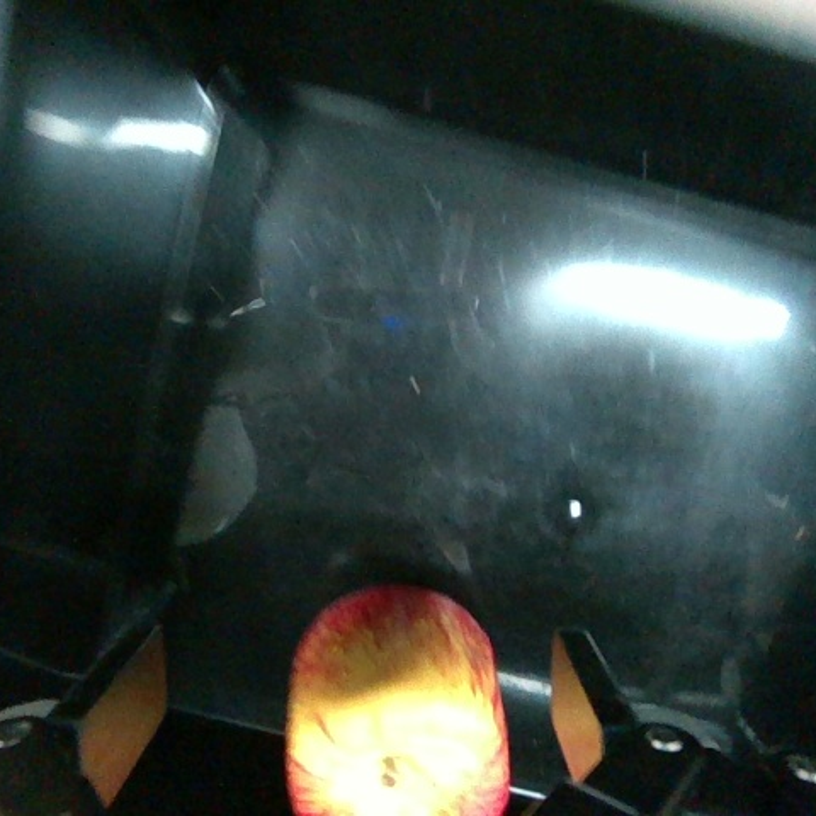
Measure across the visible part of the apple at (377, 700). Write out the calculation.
Real size ≈ 6.0 cm
Opposite edges: (289, 700), (500, 700)
Apparent size = 500 - 289 = 211 px
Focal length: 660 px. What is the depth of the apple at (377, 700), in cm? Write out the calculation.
Distance = focal length * real size / apparent size = 660 * 6.0 / 211 = 18.8 cm
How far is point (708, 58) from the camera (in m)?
0.122
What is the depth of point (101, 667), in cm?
12.9
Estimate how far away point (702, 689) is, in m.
0.241
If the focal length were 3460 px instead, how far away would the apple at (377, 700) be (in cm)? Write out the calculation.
Distance = focal length * real size / apparent size = 3460 * 6.0 / 211 = 98.4 cm
